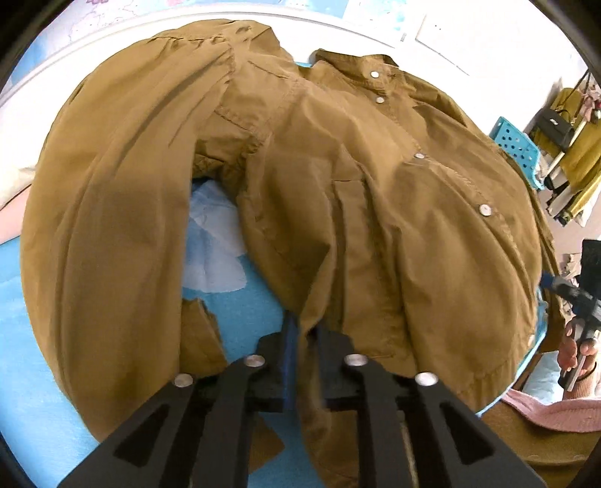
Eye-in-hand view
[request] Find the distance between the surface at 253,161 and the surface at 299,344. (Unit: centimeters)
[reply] Around 11.8 centimeters
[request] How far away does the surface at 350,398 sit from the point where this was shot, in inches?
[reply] Around 2.5 inches
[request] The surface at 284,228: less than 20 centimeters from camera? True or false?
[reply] True
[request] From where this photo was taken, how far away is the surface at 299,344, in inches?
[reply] Around 3.9 inches
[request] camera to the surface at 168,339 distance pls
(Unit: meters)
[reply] Around 0.092 meters
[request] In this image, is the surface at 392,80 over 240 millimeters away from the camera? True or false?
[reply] True
